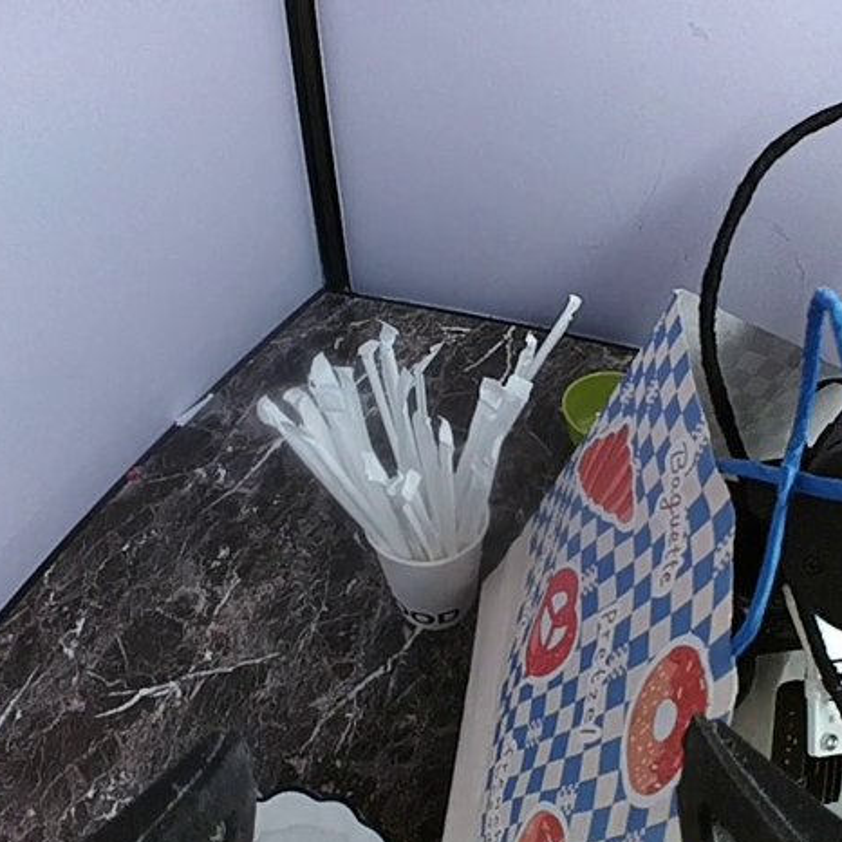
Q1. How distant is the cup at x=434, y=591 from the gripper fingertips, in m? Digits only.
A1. 0.34

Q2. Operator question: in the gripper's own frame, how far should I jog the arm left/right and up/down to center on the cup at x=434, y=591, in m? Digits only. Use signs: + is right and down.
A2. [-0.02, 0.19]

